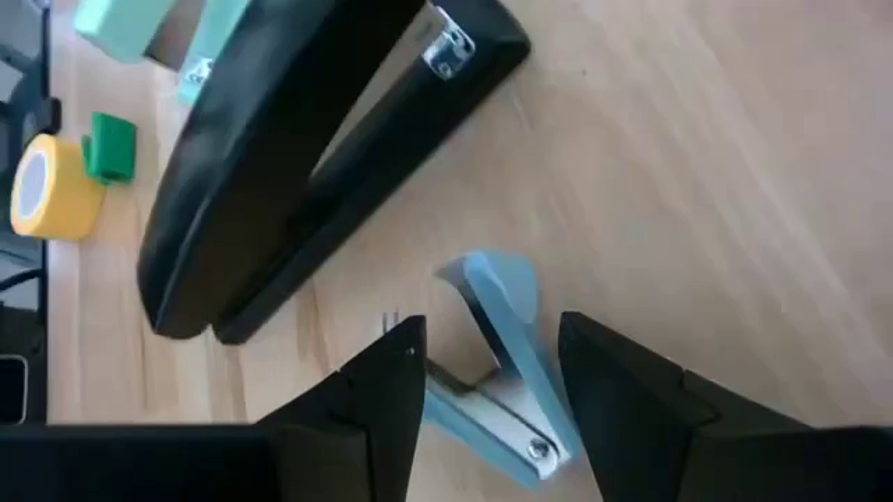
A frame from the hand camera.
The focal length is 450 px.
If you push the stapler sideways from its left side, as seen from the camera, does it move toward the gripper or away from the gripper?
Toward the gripper.

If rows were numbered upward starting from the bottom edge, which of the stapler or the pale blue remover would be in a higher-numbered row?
The stapler.

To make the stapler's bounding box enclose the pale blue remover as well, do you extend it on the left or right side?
Right.

